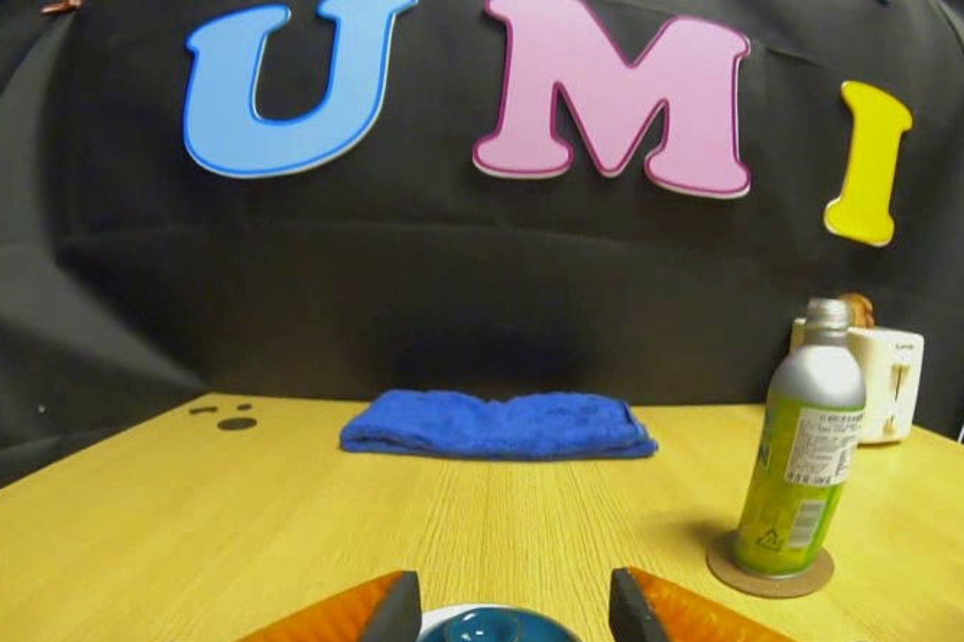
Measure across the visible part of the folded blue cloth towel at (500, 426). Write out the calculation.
True size ≈ 33.6 cm
Opposite edges: (347, 425), (645, 428)
Apparent size = √((645 − 347)² + (428 − 425)²) = 298 px
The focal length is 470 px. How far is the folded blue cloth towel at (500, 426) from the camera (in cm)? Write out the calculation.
Distance = focal length × true size / apparent size = 470 × 33.6 / 298 = 53.0 cm
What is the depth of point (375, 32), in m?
0.443
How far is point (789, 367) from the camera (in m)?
0.236
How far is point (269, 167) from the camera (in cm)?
49.5
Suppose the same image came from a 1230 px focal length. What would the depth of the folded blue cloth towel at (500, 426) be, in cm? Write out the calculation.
Distance = focal length × true size / apparent size = 1230 × 33.6 / 298 = 138.7 cm
